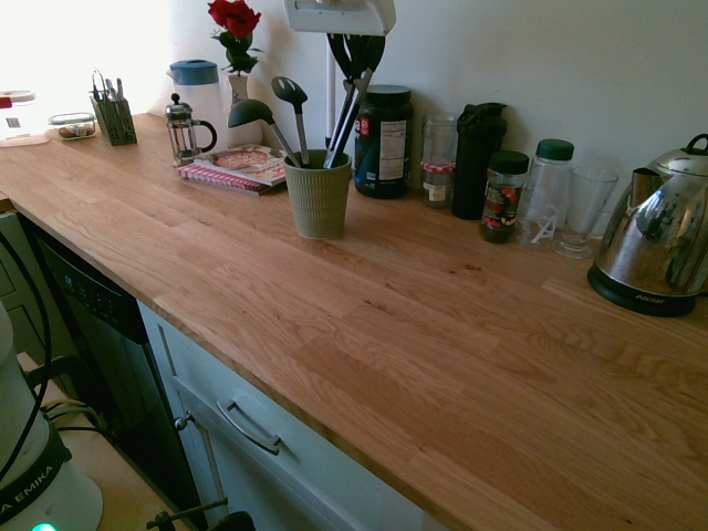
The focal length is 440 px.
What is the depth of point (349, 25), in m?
0.72
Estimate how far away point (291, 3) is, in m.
0.74
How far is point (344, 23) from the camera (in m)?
0.72
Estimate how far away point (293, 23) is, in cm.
77.0
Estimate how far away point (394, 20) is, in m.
0.70
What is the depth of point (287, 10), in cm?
75.5
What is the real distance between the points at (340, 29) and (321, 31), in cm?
4.1
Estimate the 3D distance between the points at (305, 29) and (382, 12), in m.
0.16
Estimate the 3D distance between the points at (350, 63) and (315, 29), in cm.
8.1
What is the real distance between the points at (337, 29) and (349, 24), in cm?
2.5
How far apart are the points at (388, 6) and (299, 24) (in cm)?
17.5
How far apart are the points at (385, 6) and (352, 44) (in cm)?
9.9
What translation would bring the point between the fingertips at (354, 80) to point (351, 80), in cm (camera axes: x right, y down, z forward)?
-0.6, 0.2, -0.4
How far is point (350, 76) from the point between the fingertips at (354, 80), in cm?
1.4
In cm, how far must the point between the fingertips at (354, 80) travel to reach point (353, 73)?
2.7
